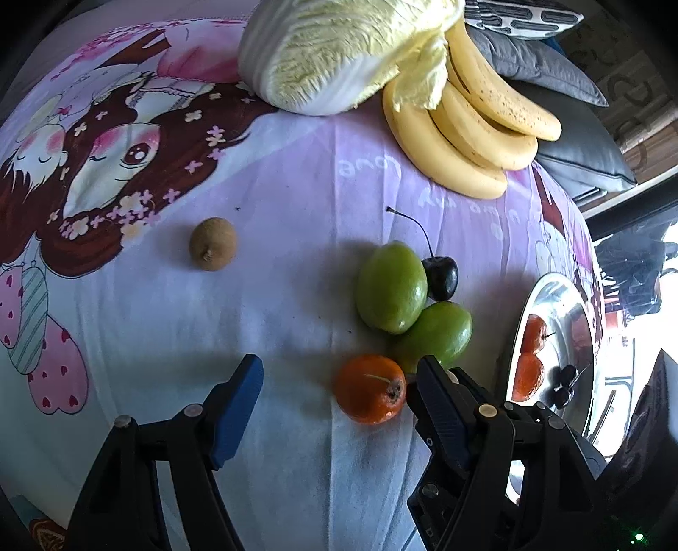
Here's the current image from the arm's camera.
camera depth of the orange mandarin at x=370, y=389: 11.5 centimeters.
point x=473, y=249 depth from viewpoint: 19.1 centimeters.
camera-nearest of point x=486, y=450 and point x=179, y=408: Point x=486, y=450.
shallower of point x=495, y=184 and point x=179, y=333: Point x=179, y=333.
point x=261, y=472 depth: 11.0 centimeters.
